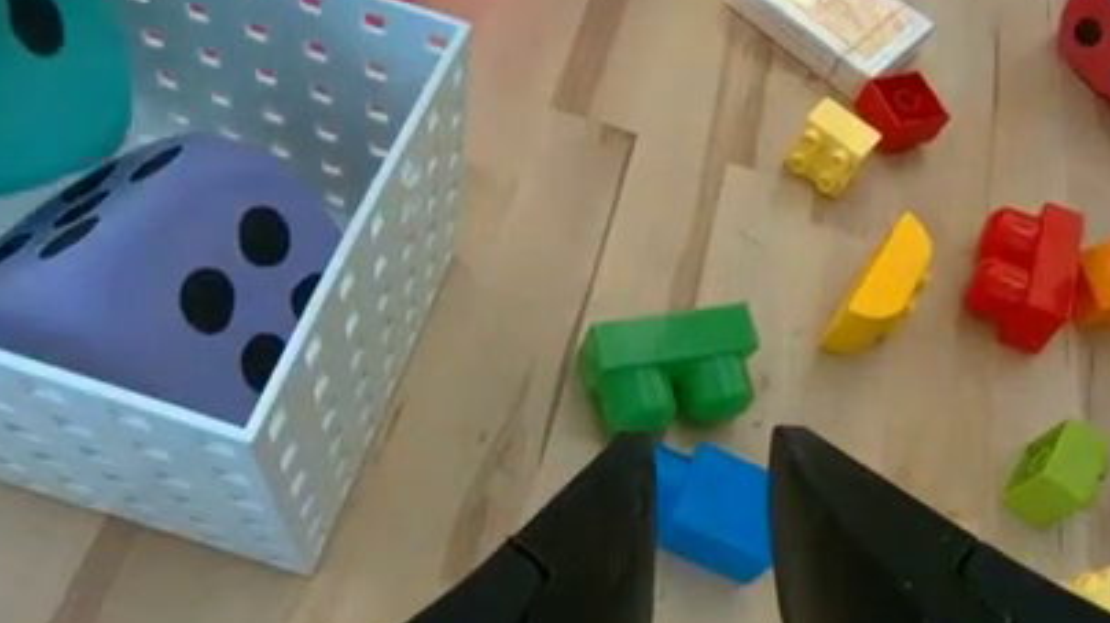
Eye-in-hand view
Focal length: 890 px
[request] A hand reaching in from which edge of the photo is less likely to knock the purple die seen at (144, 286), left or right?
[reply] Right
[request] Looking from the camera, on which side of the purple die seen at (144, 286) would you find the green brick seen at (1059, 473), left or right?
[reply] Right
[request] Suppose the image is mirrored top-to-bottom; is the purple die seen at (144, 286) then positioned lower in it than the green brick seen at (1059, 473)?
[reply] Yes
